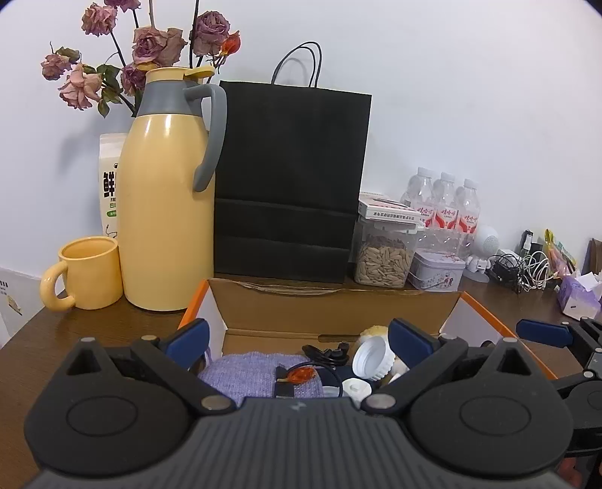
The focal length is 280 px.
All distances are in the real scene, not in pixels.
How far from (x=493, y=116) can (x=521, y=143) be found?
126mm

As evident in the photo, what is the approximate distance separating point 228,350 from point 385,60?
1.985ft

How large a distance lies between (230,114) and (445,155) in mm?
466

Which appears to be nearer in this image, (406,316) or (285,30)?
(406,316)

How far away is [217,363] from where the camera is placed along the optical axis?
0.759ft

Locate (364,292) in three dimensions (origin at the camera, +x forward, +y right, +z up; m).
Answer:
(0.319, 0.076, -0.048)

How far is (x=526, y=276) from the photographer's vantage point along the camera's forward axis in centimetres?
57.6

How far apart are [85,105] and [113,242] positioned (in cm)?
22.2

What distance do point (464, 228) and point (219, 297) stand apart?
1.744 ft

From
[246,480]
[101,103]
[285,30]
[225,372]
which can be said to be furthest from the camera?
[285,30]

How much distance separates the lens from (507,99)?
501 mm

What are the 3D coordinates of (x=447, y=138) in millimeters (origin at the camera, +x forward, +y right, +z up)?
(539, 336, 255)

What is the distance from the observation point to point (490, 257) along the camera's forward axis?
23.85 inches

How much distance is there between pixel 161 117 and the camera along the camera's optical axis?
281 mm

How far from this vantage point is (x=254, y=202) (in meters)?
0.46

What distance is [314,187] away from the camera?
0.45 metres

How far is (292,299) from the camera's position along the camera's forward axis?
314 millimetres

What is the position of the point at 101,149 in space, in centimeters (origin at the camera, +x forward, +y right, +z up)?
(34.2, -31.5, 16.1)

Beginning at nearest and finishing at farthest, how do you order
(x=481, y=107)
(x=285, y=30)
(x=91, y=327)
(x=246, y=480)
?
(x=246, y=480)
(x=91, y=327)
(x=285, y=30)
(x=481, y=107)

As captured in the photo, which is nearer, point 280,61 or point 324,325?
point 324,325

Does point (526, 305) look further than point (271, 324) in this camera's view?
Yes

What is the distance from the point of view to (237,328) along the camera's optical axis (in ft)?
1.05

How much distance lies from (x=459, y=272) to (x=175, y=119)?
21.91 inches
